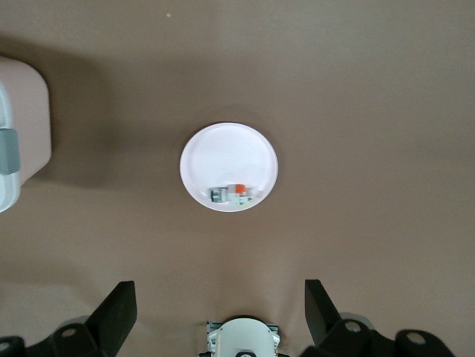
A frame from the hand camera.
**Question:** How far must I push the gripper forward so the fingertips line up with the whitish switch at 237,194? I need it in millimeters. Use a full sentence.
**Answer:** The approach-axis offset between the TCP and the whitish switch at 237,194 is 387 millimeters.

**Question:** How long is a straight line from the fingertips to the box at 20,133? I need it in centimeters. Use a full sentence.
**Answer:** The gap between the jaw tips and the box at 20,133 is about 41.9 centimeters.

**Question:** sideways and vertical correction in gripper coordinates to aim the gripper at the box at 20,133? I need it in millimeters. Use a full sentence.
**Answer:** To center the box at 20,133 on the tool axis, the gripper moves 307 millimeters left and 97 millimeters up.

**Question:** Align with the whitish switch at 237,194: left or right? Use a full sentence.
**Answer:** For alignment with the whitish switch at 237,194, the direction of travel is right.

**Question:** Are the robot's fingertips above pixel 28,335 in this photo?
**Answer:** Yes.

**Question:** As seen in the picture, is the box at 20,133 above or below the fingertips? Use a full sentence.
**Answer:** In the picture, the box at 20,133 is above the fingertips.

